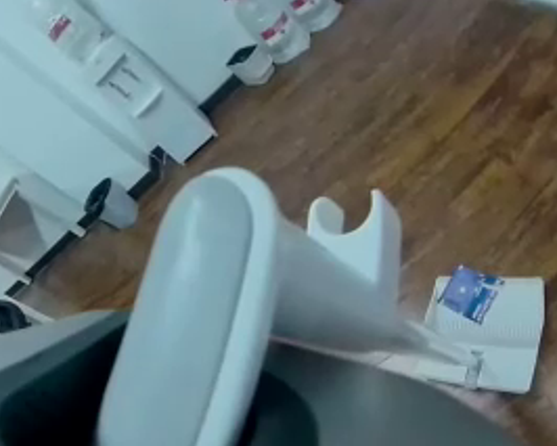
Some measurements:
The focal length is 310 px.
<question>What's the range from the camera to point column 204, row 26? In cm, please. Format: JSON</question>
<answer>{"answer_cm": 164.6}</answer>
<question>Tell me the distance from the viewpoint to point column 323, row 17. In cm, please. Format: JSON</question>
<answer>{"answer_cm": 166.4}</answer>
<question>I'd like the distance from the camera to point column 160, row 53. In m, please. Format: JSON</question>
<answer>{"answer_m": 1.631}</answer>
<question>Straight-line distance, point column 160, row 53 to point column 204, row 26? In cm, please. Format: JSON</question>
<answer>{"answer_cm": 32.2}</answer>
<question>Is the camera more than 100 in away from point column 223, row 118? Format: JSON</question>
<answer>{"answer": false}</answer>
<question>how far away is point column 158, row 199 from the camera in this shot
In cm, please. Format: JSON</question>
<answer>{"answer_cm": 182.5}</answer>
